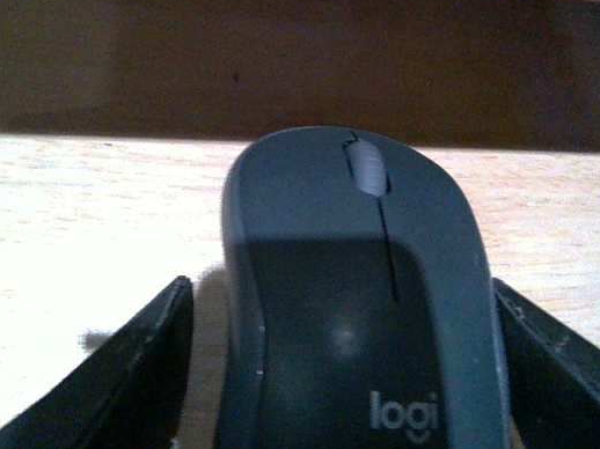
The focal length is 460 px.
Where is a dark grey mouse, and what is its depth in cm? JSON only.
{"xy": [359, 304], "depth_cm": 8.1}
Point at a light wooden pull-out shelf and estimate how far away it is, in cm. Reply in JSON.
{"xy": [42, 223], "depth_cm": 10.7}
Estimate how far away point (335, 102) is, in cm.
13.4
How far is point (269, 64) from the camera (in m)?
0.134
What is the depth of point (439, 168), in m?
0.106
